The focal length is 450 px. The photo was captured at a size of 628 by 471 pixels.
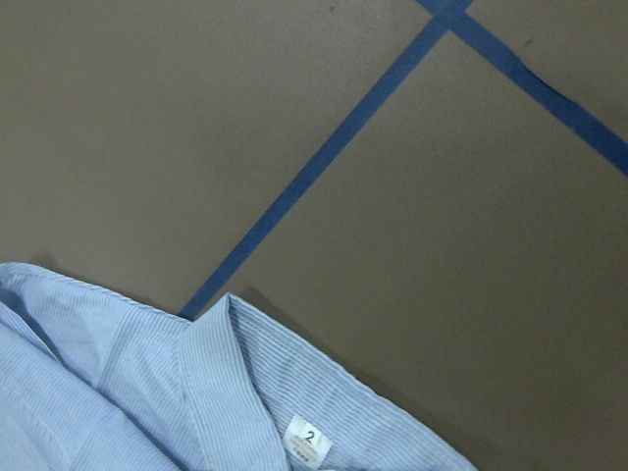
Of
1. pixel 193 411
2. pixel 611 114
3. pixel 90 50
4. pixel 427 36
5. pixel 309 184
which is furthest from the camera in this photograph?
pixel 90 50

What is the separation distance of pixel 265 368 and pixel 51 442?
0.187 meters

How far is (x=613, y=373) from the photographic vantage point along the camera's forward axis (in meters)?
0.196

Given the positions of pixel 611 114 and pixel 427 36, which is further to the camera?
pixel 427 36

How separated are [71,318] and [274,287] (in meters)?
0.159

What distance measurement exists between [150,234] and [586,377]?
0.249m

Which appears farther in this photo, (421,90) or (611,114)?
(421,90)

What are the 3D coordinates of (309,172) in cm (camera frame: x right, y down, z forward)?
(-0.3, -3.4, 24.9)

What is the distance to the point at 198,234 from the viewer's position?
0.275 meters

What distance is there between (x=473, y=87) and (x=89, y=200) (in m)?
0.250

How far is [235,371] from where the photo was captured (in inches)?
10.17

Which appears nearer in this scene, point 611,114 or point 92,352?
point 611,114

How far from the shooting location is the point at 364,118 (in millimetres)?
237

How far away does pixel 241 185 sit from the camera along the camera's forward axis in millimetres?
264

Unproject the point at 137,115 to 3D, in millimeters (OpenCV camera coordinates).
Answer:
(-114, -76, 291)

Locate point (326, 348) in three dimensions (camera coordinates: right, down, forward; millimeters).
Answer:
(6, 62, 246)

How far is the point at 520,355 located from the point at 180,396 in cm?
19.2

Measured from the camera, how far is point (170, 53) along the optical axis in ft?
0.926

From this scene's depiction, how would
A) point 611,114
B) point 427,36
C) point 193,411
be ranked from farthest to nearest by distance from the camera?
1. point 193,411
2. point 427,36
3. point 611,114

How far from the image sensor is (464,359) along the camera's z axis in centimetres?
21.9

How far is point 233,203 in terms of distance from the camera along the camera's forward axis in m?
0.265

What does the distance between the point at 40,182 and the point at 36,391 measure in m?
0.151

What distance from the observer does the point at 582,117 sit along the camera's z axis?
0.199 meters
